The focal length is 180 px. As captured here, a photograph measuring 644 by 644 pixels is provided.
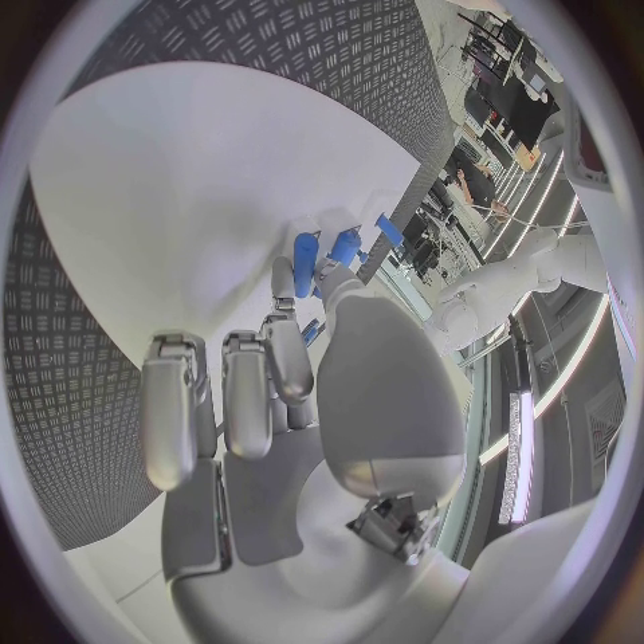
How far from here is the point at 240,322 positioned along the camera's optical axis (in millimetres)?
137

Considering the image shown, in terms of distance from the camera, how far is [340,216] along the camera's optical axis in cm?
13.7

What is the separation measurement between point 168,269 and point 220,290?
1.47 inches

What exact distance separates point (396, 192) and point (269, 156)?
221mm

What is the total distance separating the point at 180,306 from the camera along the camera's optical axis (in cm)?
7.7

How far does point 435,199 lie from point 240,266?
0.881m

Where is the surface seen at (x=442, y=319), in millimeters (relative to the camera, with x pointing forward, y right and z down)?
(289, 238, -1)

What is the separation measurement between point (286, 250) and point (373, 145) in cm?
9.8

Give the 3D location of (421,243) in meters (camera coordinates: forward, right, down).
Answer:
(1.621, 1.116, -0.650)

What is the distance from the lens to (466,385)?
3.222 feet

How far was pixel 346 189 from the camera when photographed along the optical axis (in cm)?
12.7

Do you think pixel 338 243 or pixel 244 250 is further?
pixel 338 243

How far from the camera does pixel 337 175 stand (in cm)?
10.7

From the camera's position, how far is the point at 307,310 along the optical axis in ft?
0.861

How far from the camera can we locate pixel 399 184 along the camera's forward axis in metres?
0.204

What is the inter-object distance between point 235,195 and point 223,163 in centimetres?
1.4

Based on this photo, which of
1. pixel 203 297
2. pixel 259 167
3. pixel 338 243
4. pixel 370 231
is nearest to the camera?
pixel 259 167

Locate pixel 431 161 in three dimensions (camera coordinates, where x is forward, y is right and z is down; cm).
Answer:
(26.9, 24.0, -26.4)

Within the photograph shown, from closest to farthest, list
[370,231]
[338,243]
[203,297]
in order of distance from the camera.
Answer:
[203,297]
[338,243]
[370,231]

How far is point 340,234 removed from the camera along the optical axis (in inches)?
5.17

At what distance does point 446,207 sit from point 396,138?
0.722m

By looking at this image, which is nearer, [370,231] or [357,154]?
[357,154]

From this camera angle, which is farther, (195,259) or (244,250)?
(244,250)
